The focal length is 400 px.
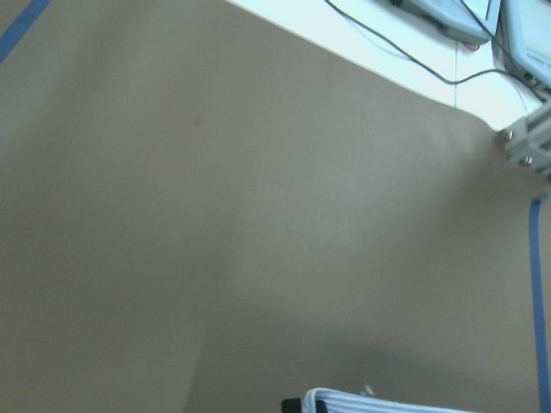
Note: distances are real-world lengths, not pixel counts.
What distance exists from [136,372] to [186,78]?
18.7 centimetres

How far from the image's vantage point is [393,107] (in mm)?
333

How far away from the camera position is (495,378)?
0.258 m

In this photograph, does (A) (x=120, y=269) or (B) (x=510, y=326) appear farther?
(B) (x=510, y=326)

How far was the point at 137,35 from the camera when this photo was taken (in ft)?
0.903

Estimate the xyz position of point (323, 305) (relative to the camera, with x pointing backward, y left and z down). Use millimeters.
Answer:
(-241, -28, 58)

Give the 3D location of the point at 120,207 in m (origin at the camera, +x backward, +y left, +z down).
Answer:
(-0.224, 0.087, -0.001)

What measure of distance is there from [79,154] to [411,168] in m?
0.232

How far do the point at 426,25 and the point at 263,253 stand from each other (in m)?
0.503

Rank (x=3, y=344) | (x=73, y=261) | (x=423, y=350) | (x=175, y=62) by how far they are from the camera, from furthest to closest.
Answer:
(x=175, y=62), (x=423, y=350), (x=73, y=261), (x=3, y=344)

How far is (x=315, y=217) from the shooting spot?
265mm

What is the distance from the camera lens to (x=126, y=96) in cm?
25.4

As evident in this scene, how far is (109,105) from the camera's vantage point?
24.7 centimetres

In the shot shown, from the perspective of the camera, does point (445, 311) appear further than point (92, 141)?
Yes

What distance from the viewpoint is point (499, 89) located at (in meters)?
0.579

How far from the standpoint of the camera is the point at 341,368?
0.750ft

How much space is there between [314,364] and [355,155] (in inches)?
5.98

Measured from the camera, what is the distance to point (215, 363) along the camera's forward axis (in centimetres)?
20.8

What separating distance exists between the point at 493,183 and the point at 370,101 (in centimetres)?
12.5

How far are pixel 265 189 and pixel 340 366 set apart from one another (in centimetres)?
11.6

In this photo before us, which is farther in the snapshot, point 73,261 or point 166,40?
point 166,40

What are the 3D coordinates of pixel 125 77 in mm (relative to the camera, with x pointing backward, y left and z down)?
(-259, 97, -85)

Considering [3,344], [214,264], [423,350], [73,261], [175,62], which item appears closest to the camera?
[3,344]
